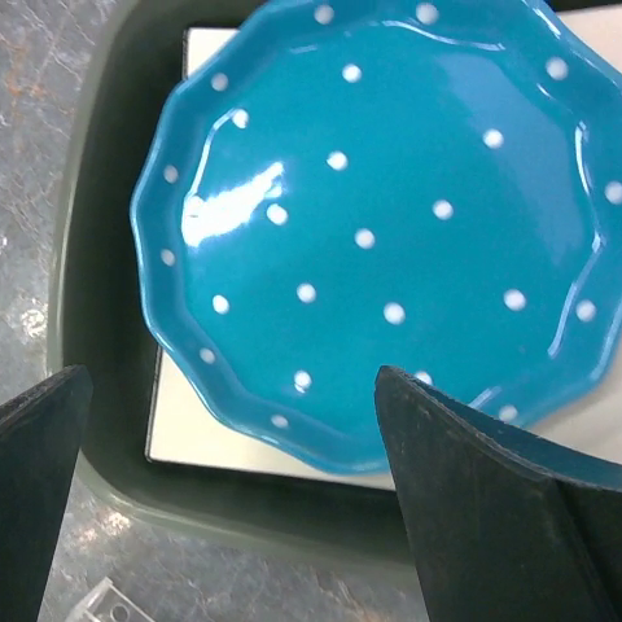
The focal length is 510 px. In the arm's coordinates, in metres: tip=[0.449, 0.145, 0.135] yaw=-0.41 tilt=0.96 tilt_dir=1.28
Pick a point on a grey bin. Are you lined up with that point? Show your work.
Grey bin: pixel (315, 521)
Where the gripper would land if it went straight down: (260, 374)
Gap right in the picture ≈ 0.022 m
Gap up in the picture ≈ -0.061 m
Picture right, in the arm's axes = (cos(yaw), sin(yaw)) = (cos(-0.41), sin(-0.41)) = (0.917, -0.399)
Picture up, in the arm's axes = (-sin(yaw), cos(yaw)) = (0.399, 0.917)
Move = gap right * picture right + gap up * picture up = 0.022 * (0.917, -0.399) + (-0.061) * (0.399, 0.917) = (-0.004, -0.065) m
New position = tip + move = (0.449, 0.145) + (-0.004, -0.065) = (0.445, 0.080) m
Length of the move = sqrt((-0.004)^2 + (-0.065)^2) = 0.065 m
Lined up (within 0.02 m)? 0.065 >= 0.02, so no
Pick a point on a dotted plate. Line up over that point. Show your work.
Dotted plate: pixel (404, 184)
Where the gripper would land if it went straight down: (260, 374)
Gap right in the picture ≈ 0.061 m
Gap up in the picture ≈ 0.077 m
Picture right, in the arm's axes = (cos(yaw), sin(yaw)) = (cos(-0.41), sin(-0.41)) = (0.917, -0.399)
Picture up, in the arm's axes = (-sin(yaw), cos(yaw)) = (0.399, 0.917)
Move = gap right * picture right + gap up * picture up = 0.061 * (0.917, -0.399) + 0.077 * (0.399, 0.917) = (0.087, 0.046) m
New position = tip + move = (0.449, 0.145) + (0.087, 0.046) = (0.536, 0.191) m
Length of the move = sqrt(0.087^2 + 0.046^2) = 0.098 m
Lined up before the move (within 0.02 m)? 0.098 >= 0.02, so no
